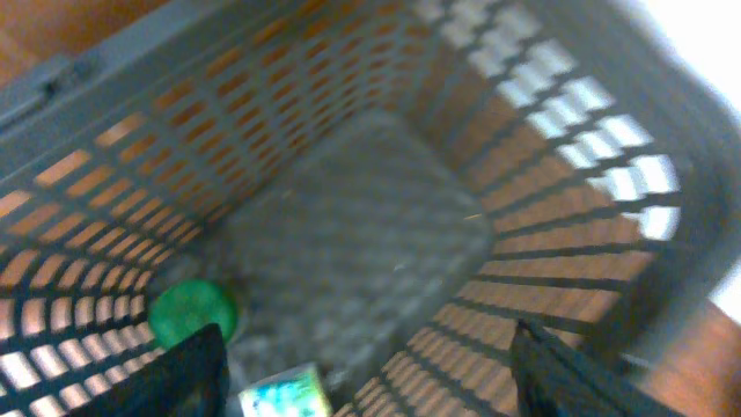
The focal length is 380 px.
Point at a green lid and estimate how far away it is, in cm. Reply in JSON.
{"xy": [193, 305], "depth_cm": 31.5}
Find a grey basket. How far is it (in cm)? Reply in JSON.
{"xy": [158, 126], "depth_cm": 22.8}
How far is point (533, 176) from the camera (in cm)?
34.1
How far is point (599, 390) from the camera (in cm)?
6.5
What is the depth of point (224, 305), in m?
0.32
